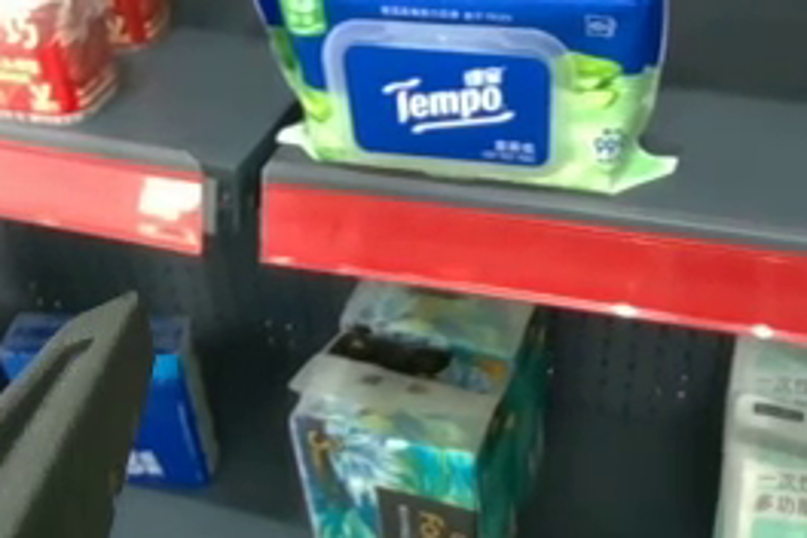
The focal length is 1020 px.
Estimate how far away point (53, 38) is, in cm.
48.5
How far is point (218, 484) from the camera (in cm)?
84.0
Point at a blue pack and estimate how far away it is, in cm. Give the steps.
Position in the image: (466, 62)
Edge pixels: (277, 56), (659, 72)
Size in pixels = √((659 − 277)² + (72 − 56)²) = 382 px
Physical size ≈ 17.5 cm
Depth = focal length × physical size / size in pixels = 1020 × 17.5 / 382 = 46.7 cm
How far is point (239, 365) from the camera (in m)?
0.949
